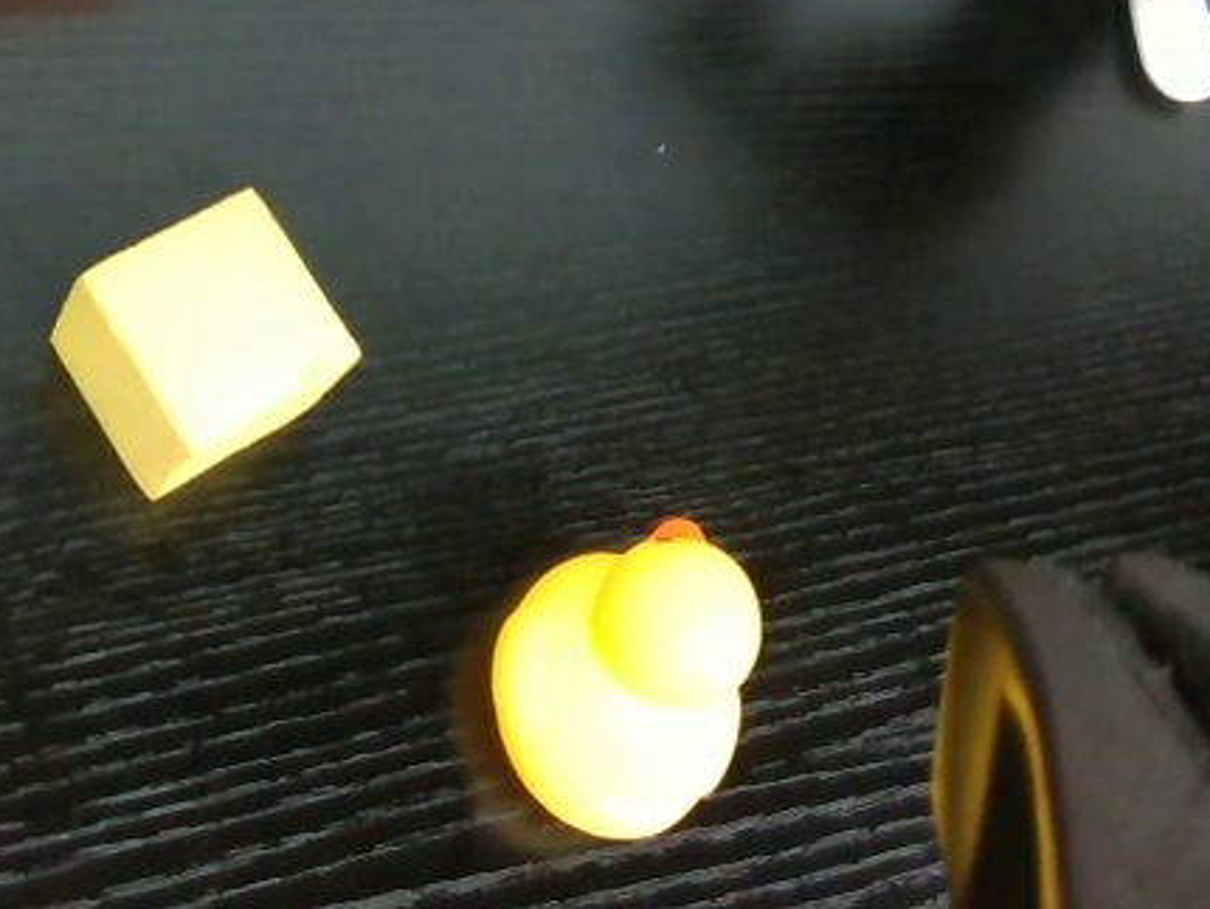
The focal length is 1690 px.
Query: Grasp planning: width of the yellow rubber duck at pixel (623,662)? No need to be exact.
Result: About 5 centimetres across.
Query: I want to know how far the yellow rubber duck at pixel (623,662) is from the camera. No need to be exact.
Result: Close to 30 centimetres.
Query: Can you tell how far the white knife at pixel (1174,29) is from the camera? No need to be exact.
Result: The camera is 45 centimetres from the white knife at pixel (1174,29).
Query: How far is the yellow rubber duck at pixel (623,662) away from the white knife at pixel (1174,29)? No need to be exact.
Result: approx 26 centimetres
